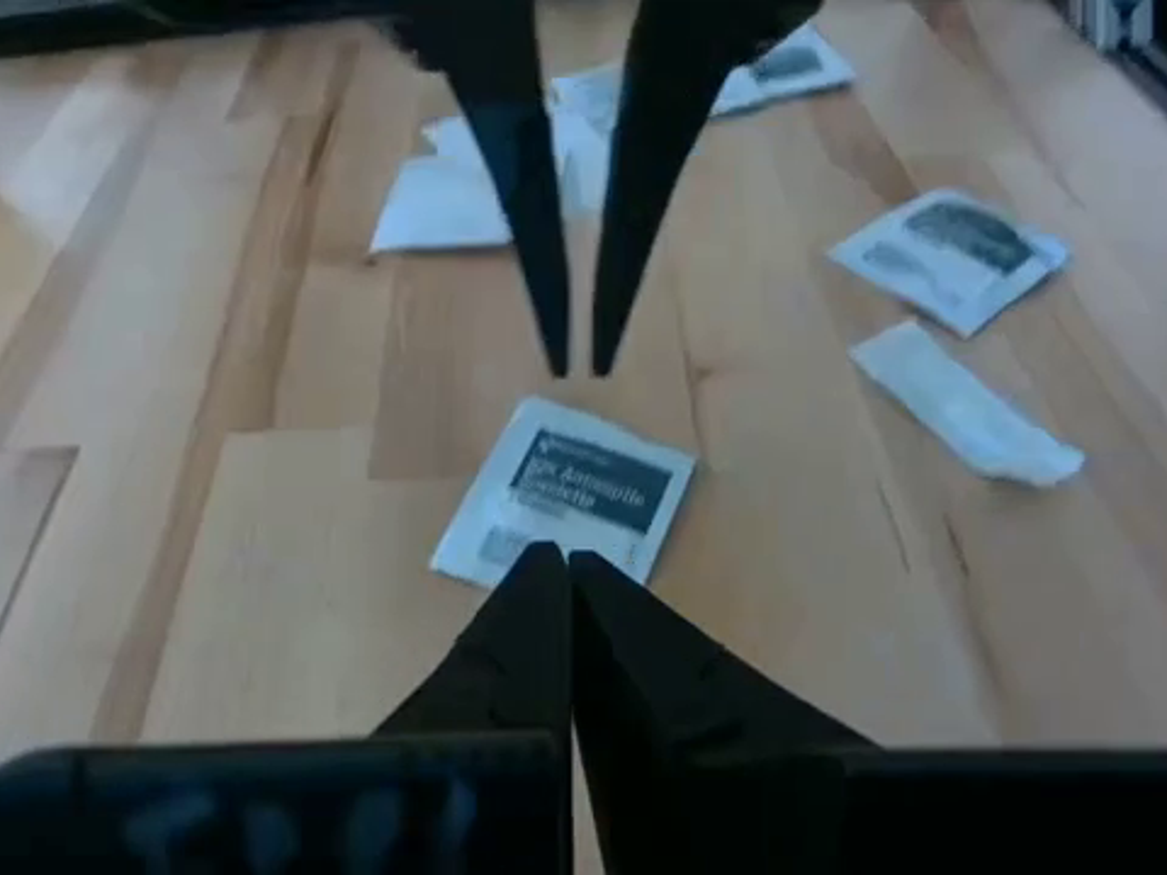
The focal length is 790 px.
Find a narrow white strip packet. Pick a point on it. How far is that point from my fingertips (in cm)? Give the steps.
Where the fingertips would meet: pixel (575, 582), depth: about 11.0 cm
Narrow white strip packet: pixel (1000, 446), depth: about 19.4 cm
Ahead = object depth - fingertip depth = 19.4 - 11.0 = 8.4 cm
Right of the fingertips: about 11.4 cm
Down from the fingertips: about -1.9 cm
Straight-line distance = sqrt(ahead^2 + right^2 + down^2) = sqrt(8.4^2 + 11.4^2 + (-1.9)^2) = 14.3 cm
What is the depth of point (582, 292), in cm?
25.5
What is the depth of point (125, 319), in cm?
26.3
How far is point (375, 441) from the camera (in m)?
0.218
